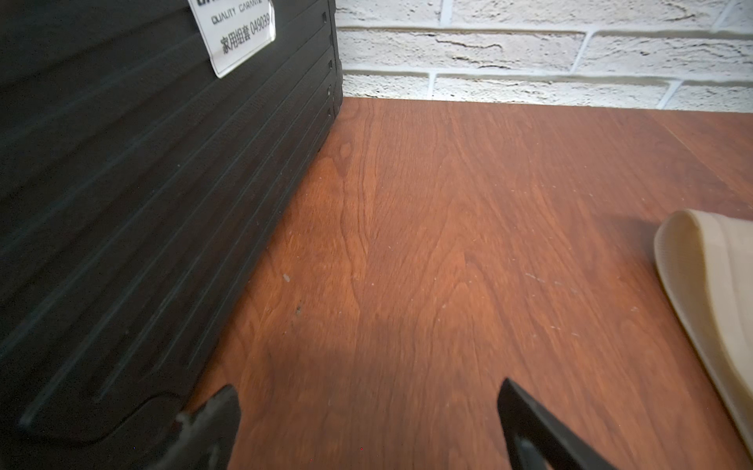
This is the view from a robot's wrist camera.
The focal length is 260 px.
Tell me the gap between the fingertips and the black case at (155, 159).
4.5 inches from the fingertips.
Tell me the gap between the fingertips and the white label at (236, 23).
6.7 inches from the fingertips.
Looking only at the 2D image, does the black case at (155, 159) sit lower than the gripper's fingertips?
No.
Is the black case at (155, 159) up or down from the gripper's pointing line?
In gripper coordinates, pointing straight at the black case at (155, 159) requires the gripper to move up.
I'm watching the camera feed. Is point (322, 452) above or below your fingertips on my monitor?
In the photo, point (322, 452) is below the fingertips.
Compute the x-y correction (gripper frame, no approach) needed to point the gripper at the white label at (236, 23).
You'd move 2.6 inches to the left and 4.7 inches up.
